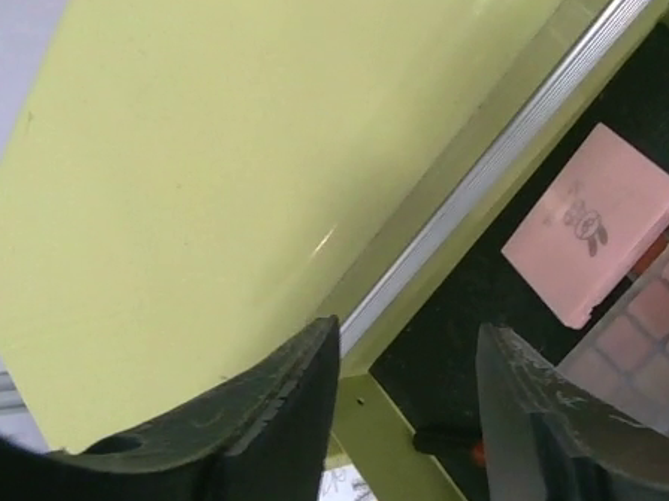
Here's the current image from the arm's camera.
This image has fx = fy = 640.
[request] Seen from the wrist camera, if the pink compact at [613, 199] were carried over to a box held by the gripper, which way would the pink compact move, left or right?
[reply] Left.
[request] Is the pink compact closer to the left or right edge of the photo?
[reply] Right.
